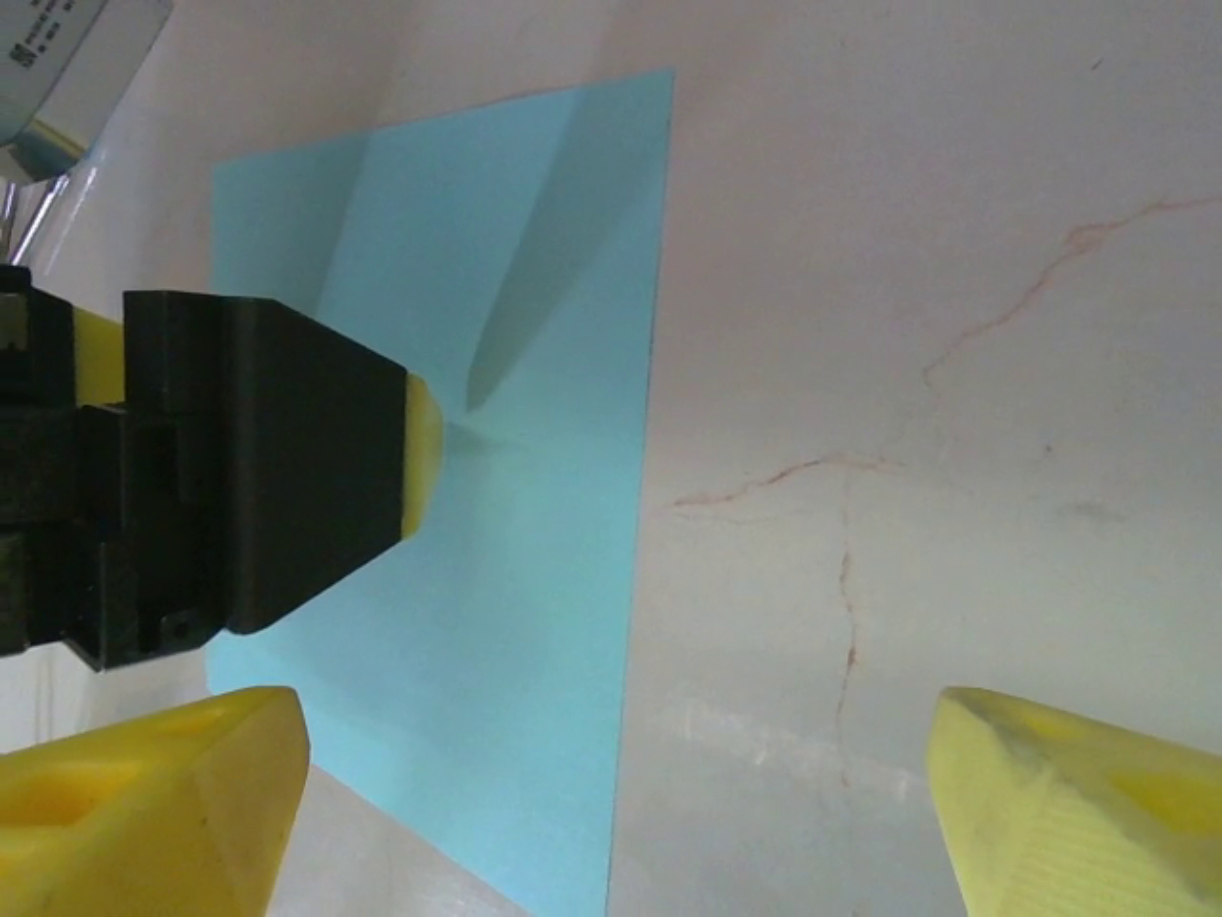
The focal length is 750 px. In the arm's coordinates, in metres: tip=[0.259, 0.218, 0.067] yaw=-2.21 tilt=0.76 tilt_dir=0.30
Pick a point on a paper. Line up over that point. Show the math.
Paper: at (455, 669)
Where the gripper would land: (799, 630)
Error right in the picture ≈ -0.096 m
Error up in the picture ≈ -0.027 m
Picture right, in the arm's axes = (cos(yaw), sin(yaw)) = (cos(-2.21), sin(-2.21)) = (-0.597, -0.803)
Picture up, in the arm's axes = (-sin(yaw), cos(yaw)) = (0.803, -0.597)
Move = error right · picture right + error up · picture up = -0.096 · (-0.597, -0.803) + (-0.027) · (0.803, -0.597) = (0.036, 0.093) m
Target = tip + move = (0.259, 0.218) + (0.036, 0.093) = (0.295, 0.311) m
Length of the move = √(0.036² + 0.093²) = 0.100 m
Lined up to begin with (within 0.02 m)? 0.100 ≥ 0.02, so no
